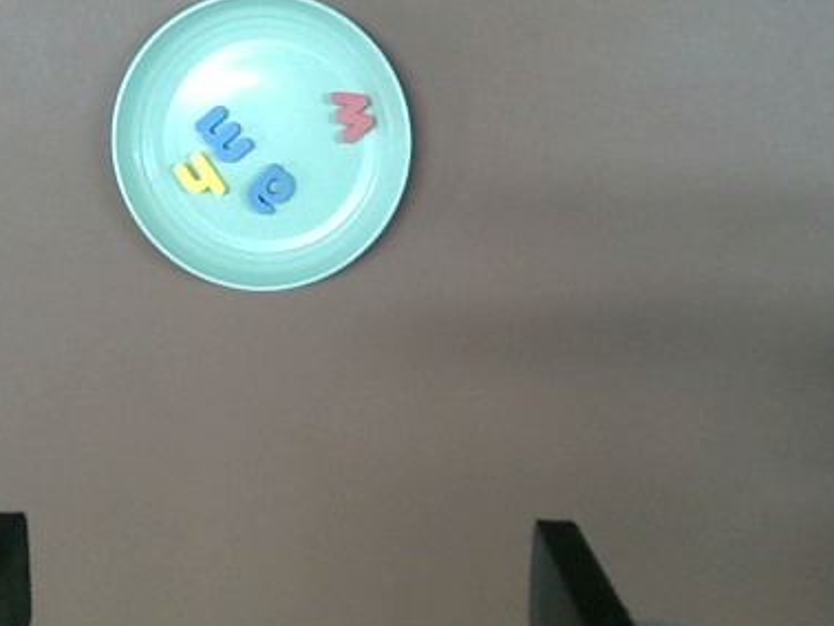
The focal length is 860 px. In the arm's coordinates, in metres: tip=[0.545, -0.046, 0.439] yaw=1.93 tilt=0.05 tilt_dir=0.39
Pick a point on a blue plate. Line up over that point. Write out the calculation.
Blue plate: pixel (263, 131)
Going straight down, the gripper lands at: (320, 243)
Gap right in the picture ~ -0.037 m
Gap up in the picture ~ 0.077 m
Picture right, in the arm's axes = (cos(yaw), sin(yaw)) = (cos(1.93), sin(1.93)) = (-0.352, 0.936)
Picture up, in the arm's axes = (-sin(yaw), cos(yaw)) = (-0.936, -0.352)
Move = gap right * picture right + gap up * picture up = -0.037 * (-0.352, 0.936) + 0.077 * (-0.936, -0.352) = (-0.059, -0.062) m
Goal = tip + move = (0.545, -0.046) + (-0.059, -0.062) = (0.486, -0.108) m
Distance to move = sqrt((-0.059)**2 + (-0.062)**2) = 0.086 m
Lined up already (within 0.02 m)? 0.086 >= 0.02, so no
